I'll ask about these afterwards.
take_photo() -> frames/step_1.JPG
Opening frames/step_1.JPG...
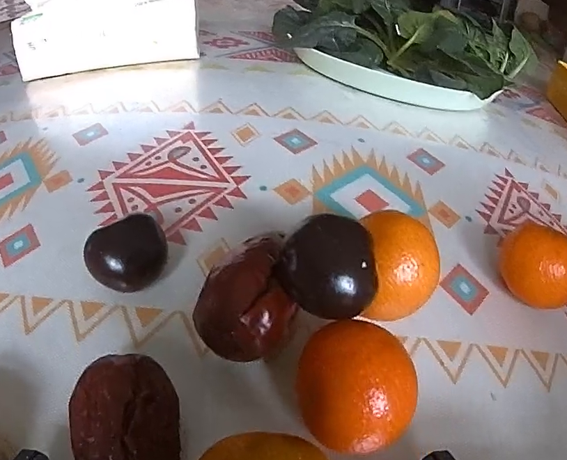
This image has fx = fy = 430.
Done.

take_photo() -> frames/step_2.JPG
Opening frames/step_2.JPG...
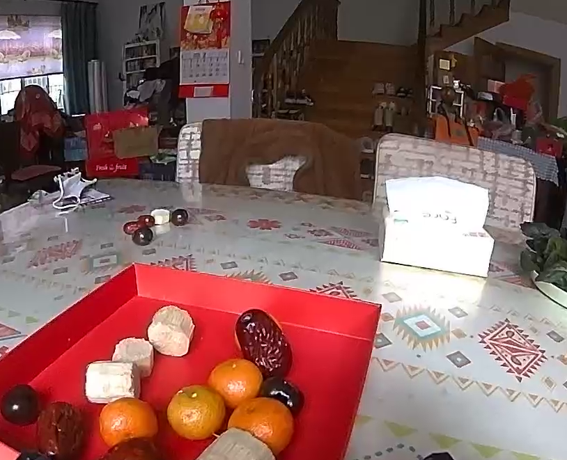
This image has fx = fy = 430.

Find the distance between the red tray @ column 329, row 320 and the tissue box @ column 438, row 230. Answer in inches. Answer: 8.5 inches
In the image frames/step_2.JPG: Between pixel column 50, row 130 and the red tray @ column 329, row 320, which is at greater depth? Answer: Pixel column 50, row 130
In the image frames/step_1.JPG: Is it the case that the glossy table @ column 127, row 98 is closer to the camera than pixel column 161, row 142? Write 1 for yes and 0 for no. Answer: 0
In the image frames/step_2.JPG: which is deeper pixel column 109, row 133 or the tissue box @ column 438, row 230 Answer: Pixel column 109, row 133
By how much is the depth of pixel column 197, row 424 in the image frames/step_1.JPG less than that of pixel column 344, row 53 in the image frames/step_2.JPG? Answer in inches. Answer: 159.4 inches
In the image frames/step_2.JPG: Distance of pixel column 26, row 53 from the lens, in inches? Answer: 206.3 inches
